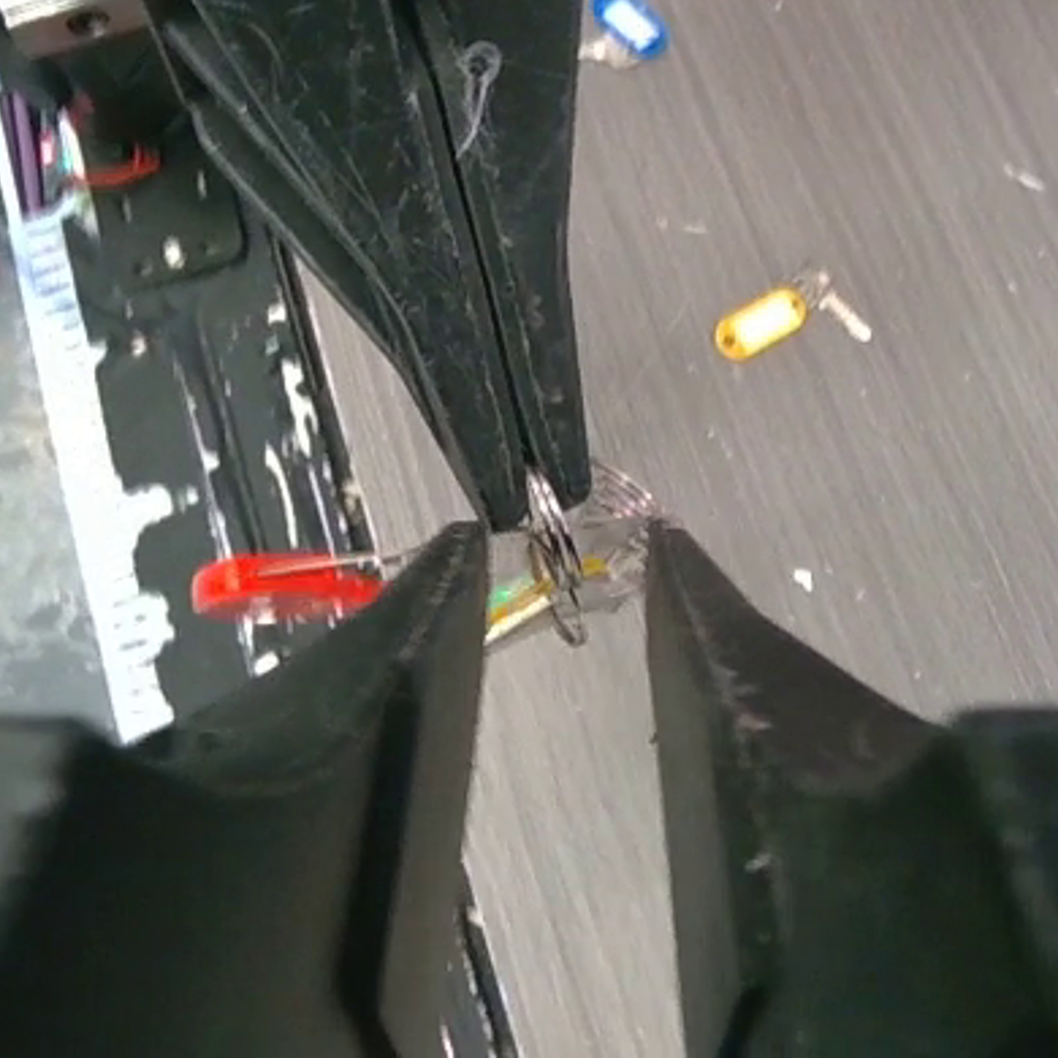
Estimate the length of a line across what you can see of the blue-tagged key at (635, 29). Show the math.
Physical size: about 3.8 cm
Opposite edges: (600, 24), (669, 35)
Size in the image = sqrt((669 - 600)^2 + (35 - 24)^2) = 70 px
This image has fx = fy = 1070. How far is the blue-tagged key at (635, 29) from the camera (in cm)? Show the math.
Distance from the camera = focal length * physical size / size in the image = 1070 * 3.8 / 70 = 58.1 cm
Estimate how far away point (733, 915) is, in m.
0.08
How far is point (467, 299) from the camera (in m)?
0.12
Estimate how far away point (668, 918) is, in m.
0.47
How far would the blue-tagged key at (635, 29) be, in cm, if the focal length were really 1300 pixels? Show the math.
Distance from the camera = focal length * physical size / size in the image = 1300 * 3.8 / 70 = 70.6 cm
